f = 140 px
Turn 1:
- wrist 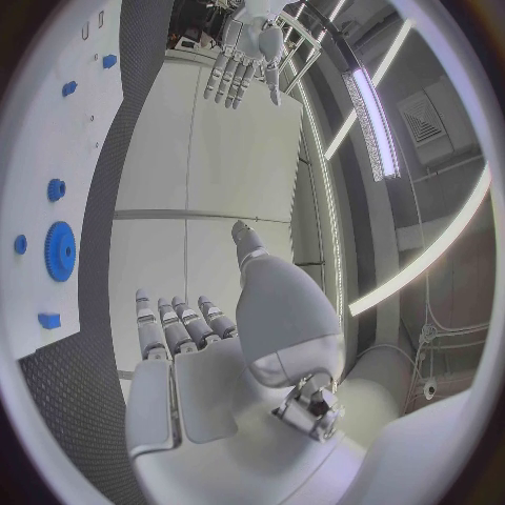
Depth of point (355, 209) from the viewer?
Around 1.68 meters
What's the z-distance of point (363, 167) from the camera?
Around 1.57 meters
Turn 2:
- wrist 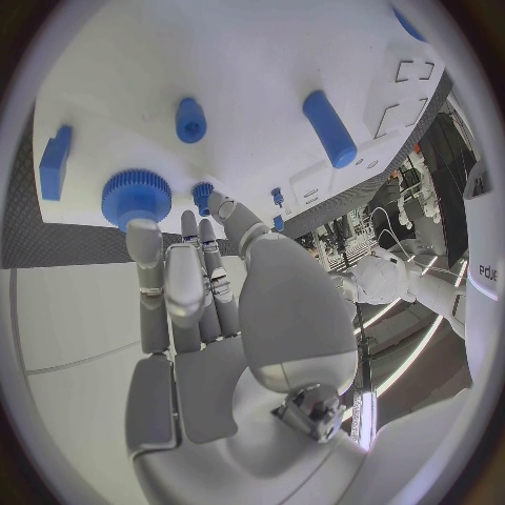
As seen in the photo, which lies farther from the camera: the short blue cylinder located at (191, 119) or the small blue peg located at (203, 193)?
The small blue peg
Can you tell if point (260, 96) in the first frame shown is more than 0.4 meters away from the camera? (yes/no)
Yes
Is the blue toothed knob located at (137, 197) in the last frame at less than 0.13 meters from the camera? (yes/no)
Yes
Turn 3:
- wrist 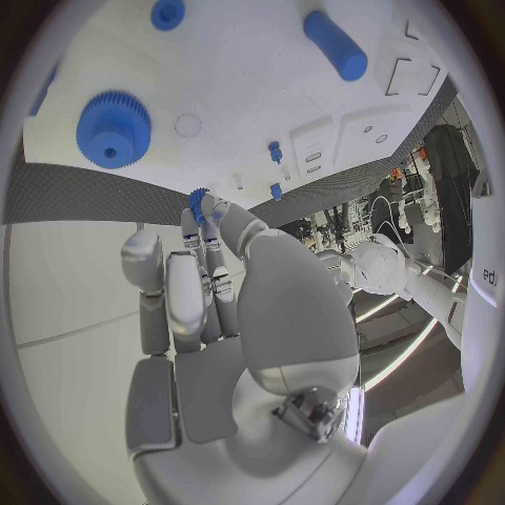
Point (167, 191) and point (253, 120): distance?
Around 0.15 meters
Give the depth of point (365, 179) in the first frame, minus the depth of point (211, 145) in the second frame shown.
1.48 meters
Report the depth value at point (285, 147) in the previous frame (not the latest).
Around 0.10 meters
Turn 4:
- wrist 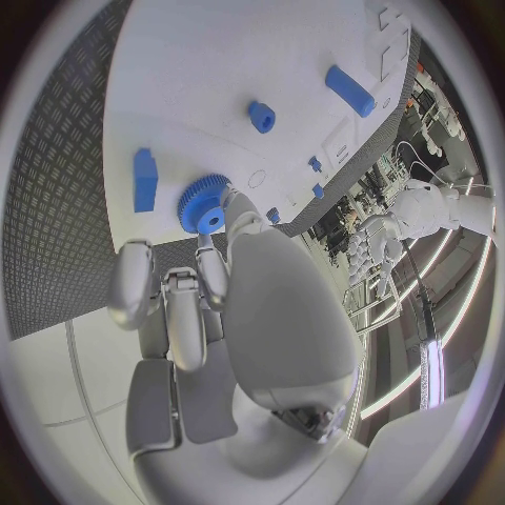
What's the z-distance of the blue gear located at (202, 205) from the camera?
Around 0.12 meters
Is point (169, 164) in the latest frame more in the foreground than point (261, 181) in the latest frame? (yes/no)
Yes
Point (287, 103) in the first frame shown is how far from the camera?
Around 1.05 meters
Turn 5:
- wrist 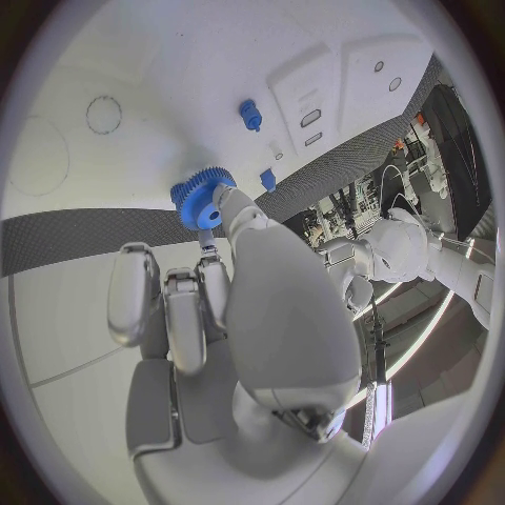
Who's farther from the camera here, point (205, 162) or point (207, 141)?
Point (205, 162)
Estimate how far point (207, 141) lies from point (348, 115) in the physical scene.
Around 0.17 meters
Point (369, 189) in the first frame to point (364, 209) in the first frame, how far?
Around 0.27 meters
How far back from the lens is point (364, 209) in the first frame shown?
Around 1.59 meters
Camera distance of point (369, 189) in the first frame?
Around 1.51 meters
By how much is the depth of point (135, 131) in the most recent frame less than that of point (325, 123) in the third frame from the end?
0.06 meters
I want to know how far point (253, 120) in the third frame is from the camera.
Around 0.12 meters
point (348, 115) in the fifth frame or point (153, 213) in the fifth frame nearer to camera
Point (348, 115) in the fifth frame
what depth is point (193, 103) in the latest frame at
Around 0.07 meters
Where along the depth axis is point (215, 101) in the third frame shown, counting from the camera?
Around 0.09 meters
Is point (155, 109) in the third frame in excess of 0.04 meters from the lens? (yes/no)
Yes
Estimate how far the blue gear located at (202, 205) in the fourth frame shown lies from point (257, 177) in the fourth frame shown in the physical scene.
Around 0.07 meters
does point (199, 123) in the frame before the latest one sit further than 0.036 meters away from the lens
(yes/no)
Yes
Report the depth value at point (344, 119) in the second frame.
Around 0.09 meters
